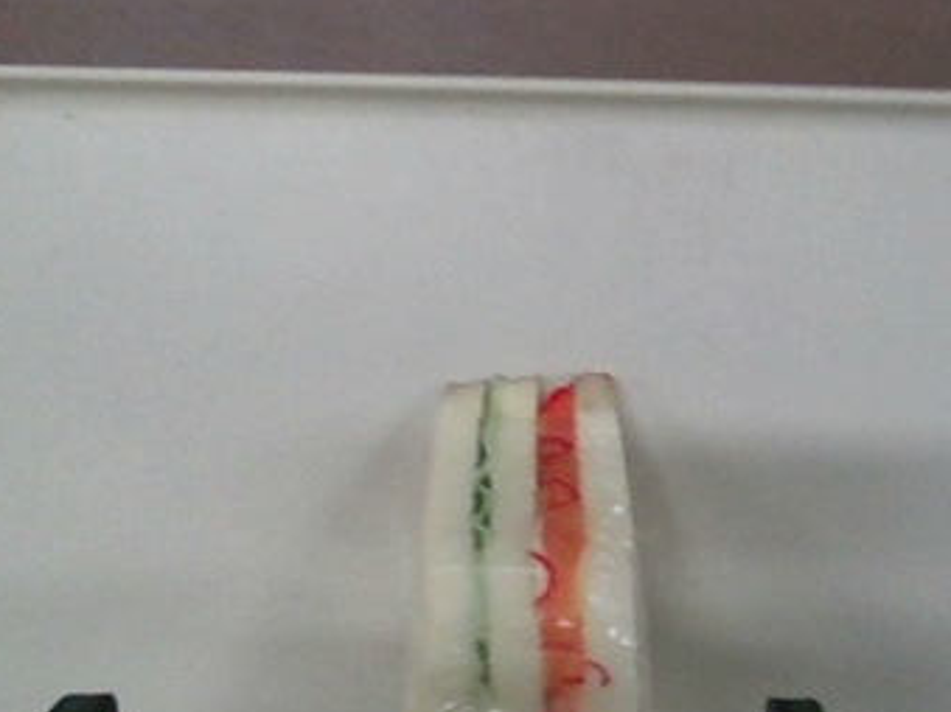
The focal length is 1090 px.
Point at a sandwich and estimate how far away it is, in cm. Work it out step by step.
Location: (531, 688)
Edges: (406, 686), (641, 707)
Size in the image = sqrt((641 - 406)^2 + (707 - 686)^2) = 236 px
True size: about 5.2 cm
Depth = focal length * true size / size in the image = 1090 * 5.2 / 236 = 24.0 cm
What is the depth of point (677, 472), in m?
0.302
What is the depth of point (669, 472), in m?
0.302
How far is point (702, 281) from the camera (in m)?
0.296
